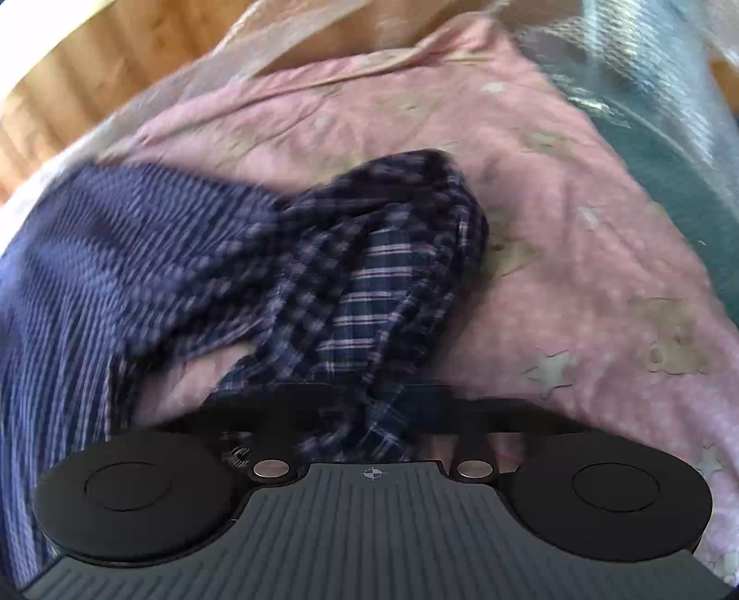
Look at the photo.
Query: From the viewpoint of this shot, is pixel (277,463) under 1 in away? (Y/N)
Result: N.
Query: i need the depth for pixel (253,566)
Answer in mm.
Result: Pixel (253,566) sits about 38 mm away.
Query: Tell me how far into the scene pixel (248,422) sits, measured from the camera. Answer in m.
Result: 0.081 m or so.
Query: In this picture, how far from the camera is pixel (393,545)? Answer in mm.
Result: Pixel (393,545) sits about 44 mm away.
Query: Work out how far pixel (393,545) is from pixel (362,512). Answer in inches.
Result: Looks like 0.3 in.
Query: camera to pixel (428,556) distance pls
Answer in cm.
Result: Its depth is about 4.1 cm.
